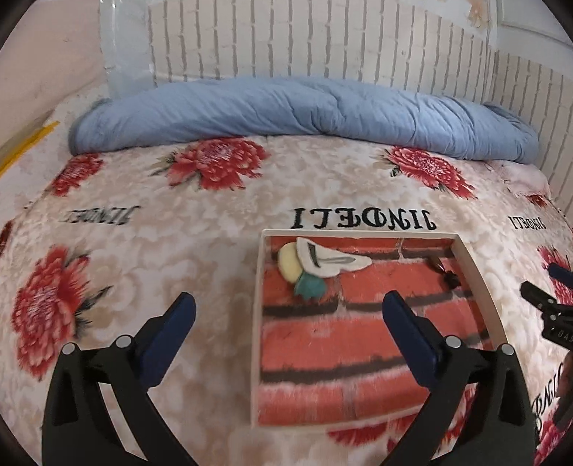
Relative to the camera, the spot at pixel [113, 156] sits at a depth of five hundred ninety millimetres.
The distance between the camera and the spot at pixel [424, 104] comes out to six hundred twelve millimetres.
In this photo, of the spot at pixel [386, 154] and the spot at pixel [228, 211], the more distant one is the spot at pixel [386, 154].
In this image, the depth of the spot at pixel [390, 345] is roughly two hundred twenty-one millimetres.
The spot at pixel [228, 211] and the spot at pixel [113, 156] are five hundred eighty-eight millimetres apart.
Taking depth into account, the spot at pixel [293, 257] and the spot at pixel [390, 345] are one hundred fifty-eight millimetres apart.
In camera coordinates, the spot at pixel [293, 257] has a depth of two hundred sixty-one millimetres.
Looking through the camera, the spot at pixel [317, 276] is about two hundred fifty-eight millimetres away.
